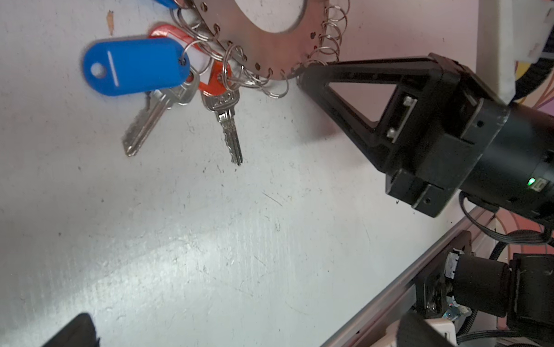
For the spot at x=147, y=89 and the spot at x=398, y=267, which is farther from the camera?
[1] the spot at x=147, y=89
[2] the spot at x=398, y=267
[2] the spot at x=398, y=267
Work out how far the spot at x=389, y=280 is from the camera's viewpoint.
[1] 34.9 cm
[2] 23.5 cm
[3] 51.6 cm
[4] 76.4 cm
[1] 34.9 cm
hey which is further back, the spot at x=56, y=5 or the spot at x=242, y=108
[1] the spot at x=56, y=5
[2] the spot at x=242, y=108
[2] the spot at x=242, y=108
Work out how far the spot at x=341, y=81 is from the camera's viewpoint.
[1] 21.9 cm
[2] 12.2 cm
[1] 21.9 cm
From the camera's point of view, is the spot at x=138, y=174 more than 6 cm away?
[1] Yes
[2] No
[1] Yes
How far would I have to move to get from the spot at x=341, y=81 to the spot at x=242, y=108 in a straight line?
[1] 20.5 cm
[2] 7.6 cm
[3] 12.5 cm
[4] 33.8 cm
[2] 7.6 cm
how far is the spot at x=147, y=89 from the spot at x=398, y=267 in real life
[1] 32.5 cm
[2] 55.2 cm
[1] 32.5 cm
